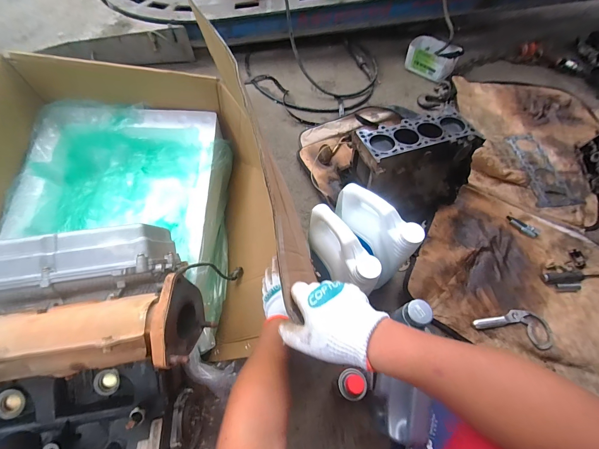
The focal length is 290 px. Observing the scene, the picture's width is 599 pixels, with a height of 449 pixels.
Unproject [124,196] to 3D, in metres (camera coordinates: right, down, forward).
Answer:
(-0.488, -0.078, 0.799)

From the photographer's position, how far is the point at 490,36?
1.456 m

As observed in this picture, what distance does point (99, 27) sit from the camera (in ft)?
4.012

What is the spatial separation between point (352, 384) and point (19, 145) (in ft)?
3.216

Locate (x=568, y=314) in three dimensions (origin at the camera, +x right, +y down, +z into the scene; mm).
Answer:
(735, 247, 782)

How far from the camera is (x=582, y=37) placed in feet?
5.135

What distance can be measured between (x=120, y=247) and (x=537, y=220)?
1.185m

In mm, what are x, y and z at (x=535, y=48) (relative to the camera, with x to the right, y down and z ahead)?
(1156, -860, 1402)

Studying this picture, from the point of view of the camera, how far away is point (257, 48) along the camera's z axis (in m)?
1.371

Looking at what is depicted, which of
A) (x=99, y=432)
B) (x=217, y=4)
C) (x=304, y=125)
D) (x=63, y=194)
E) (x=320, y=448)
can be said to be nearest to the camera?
(x=99, y=432)

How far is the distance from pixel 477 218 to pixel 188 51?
53.93 inches

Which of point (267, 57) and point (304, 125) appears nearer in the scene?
point (304, 125)

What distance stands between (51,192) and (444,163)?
1.076 meters

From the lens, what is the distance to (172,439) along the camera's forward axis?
1.628ft

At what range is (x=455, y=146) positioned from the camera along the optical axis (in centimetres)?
80.5

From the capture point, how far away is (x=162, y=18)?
123.2cm

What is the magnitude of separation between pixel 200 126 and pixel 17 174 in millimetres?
468

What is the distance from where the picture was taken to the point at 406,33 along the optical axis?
1.468 metres

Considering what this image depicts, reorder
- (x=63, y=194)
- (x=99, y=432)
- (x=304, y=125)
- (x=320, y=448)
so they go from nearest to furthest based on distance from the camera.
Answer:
1. (x=99, y=432)
2. (x=320, y=448)
3. (x=63, y=194)
4. (x=304, y=125)

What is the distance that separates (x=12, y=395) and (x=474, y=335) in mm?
986

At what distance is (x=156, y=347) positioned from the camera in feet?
1.211

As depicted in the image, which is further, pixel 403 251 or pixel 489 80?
pixel 489 80

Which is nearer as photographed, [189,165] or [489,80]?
[189,165]
